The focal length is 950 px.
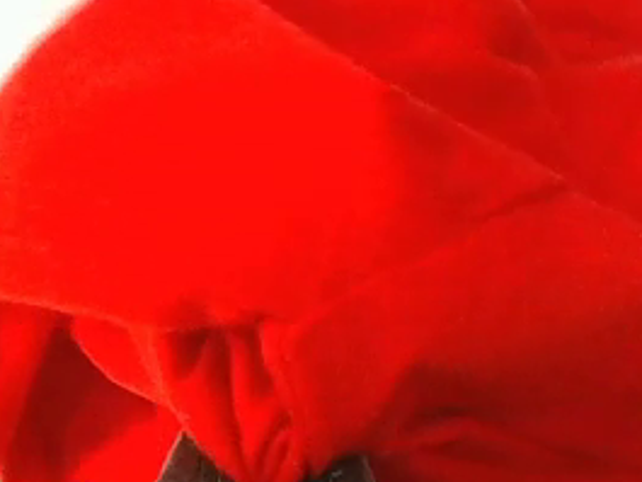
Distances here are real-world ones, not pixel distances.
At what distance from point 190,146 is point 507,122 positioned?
0.189 feet

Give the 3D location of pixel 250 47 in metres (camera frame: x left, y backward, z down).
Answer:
(0.010, -0.136, -0.027)

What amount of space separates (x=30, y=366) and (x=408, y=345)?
2.68 inches

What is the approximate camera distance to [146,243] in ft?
0.396

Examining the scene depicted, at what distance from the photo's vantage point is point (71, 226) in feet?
0.403

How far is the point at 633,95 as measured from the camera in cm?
17.0

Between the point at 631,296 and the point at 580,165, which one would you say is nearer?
the point at 631,296

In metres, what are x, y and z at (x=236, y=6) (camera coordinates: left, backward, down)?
(0.012, -0.142, -0.034)

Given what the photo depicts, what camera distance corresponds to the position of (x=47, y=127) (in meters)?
0.130

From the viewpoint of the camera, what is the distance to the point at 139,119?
13.0 cm

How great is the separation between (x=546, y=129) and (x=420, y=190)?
43 mm

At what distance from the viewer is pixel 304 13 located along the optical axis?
15.7 centimetres

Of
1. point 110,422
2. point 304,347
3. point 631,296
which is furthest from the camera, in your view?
point 110,422

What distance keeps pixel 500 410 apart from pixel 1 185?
0.076 metres

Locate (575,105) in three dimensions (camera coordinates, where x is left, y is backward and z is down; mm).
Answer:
(-44, -167, -23)

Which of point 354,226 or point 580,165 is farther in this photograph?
point 580,165

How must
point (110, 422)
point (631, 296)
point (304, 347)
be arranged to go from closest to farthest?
point (304, 347)
point (631, 296)
point (110, 422)

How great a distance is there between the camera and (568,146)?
16.2 centimetres

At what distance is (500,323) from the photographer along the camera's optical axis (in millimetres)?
126

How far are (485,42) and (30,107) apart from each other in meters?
0.076

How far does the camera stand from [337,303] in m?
0.118

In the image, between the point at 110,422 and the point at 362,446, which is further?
the point at 110,422

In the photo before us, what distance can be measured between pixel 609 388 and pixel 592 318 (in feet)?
0.054
